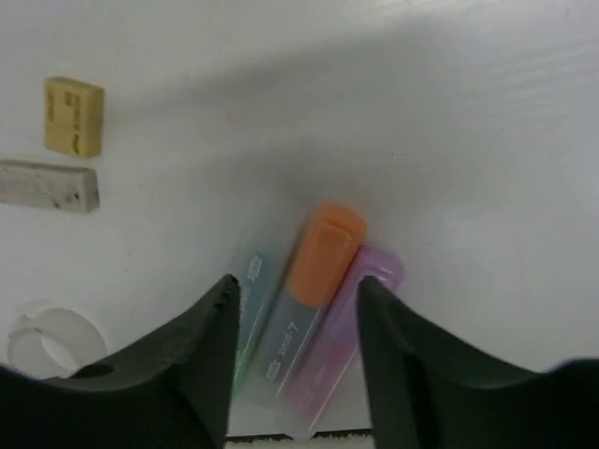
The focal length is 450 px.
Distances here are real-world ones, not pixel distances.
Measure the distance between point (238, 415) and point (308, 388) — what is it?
0.169ft

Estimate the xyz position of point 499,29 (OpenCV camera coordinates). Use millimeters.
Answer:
(72, -70, 159)

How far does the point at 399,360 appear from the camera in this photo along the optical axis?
3.17 inches

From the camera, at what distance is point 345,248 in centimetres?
18.8

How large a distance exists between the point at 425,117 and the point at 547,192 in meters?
0.057

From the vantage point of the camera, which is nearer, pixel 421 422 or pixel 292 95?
pixel 421 422

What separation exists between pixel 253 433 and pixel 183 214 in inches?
5.28

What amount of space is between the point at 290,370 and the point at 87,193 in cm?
12.9

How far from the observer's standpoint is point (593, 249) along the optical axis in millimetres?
181

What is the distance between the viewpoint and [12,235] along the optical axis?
24.1 cm

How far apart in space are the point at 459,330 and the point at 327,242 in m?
0.077

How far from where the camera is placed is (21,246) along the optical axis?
24.3cm

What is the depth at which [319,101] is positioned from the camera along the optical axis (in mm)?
181

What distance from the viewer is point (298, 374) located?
0.227 metres

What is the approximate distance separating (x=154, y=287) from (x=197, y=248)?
1.41 inches

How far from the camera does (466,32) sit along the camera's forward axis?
16.1 centimetres

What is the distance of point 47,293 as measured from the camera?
251mm

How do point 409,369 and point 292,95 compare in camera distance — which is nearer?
point 409,369

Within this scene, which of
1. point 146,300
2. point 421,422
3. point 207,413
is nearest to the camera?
point 421,422

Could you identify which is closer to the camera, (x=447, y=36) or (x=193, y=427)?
(x=193, y=427)

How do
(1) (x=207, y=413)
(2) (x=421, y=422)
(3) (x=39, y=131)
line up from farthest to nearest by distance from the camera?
(3) (x=39, y=131), (1) (x=207, y=413), (2) (x=421, y=422)

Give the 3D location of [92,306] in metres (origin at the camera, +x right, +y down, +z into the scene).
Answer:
(-0.113, 0.044, 0.248)

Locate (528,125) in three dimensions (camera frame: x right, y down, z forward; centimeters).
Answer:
(8.7, -3.8, 16.9)
